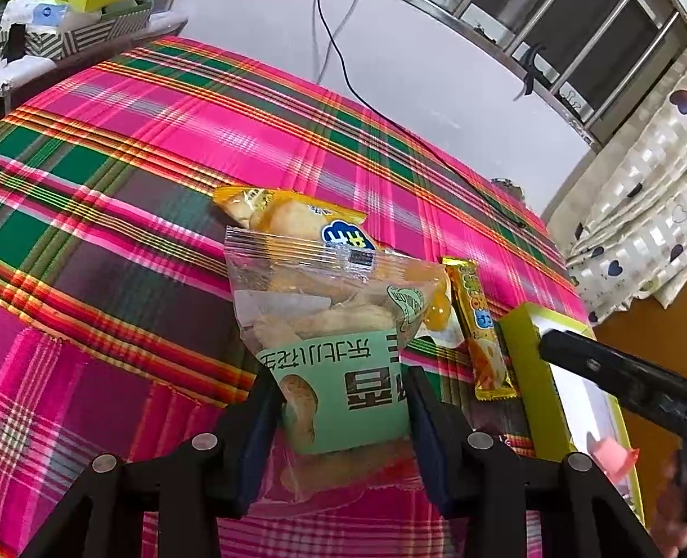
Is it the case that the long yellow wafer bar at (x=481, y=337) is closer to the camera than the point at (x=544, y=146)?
Yes.

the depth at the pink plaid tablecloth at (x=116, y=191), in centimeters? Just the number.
18.7

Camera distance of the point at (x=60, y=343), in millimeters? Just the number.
120

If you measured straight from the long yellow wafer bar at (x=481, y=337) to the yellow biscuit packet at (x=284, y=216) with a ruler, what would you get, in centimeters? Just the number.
16.7

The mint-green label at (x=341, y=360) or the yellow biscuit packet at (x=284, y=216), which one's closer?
mint-green label

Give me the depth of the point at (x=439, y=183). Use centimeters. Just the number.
43.9

